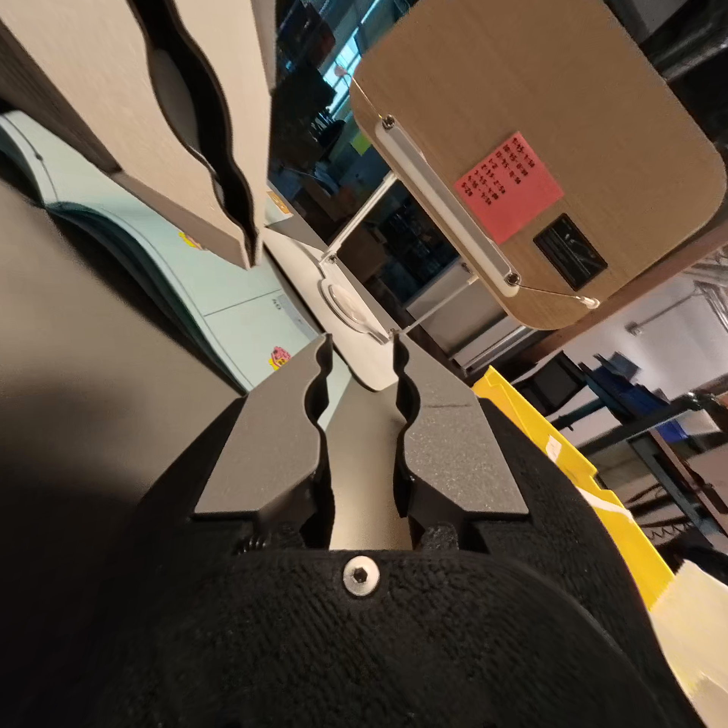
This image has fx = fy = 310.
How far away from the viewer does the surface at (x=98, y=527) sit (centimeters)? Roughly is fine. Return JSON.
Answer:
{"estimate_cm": 10}
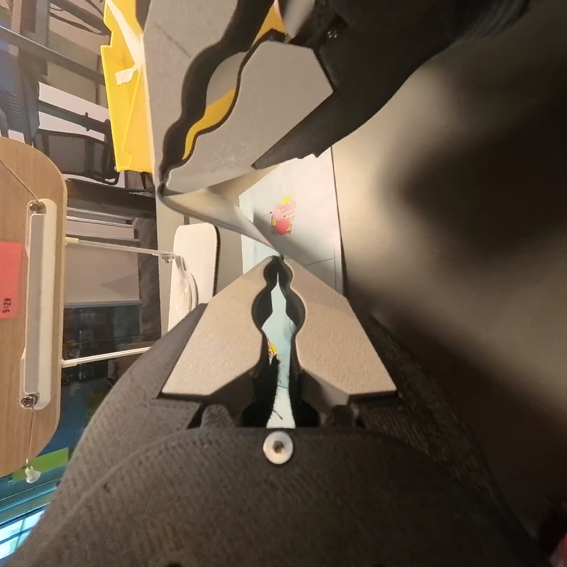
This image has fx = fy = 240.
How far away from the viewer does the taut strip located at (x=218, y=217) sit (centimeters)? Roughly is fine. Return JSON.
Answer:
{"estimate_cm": 13}
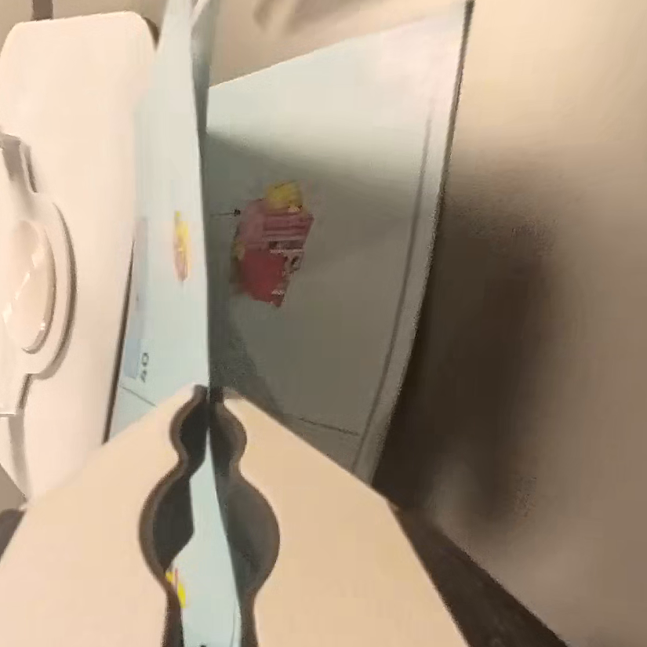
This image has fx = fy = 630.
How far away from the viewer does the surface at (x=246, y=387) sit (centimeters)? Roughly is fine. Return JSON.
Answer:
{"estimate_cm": 20}
